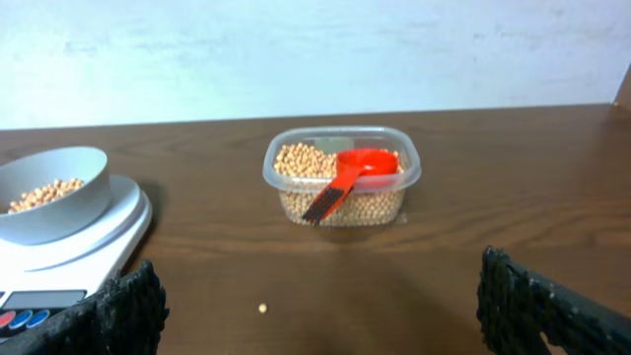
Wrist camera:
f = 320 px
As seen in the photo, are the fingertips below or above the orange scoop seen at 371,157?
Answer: below
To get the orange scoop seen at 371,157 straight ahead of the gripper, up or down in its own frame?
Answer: down
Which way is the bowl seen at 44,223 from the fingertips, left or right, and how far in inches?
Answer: 9.0 to the left
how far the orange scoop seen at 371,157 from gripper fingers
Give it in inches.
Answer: 10.5
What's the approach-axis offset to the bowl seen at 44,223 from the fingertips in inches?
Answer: 6.1
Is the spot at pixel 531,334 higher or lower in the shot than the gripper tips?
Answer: lower
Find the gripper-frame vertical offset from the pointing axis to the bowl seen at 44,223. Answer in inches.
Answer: 3.1 down
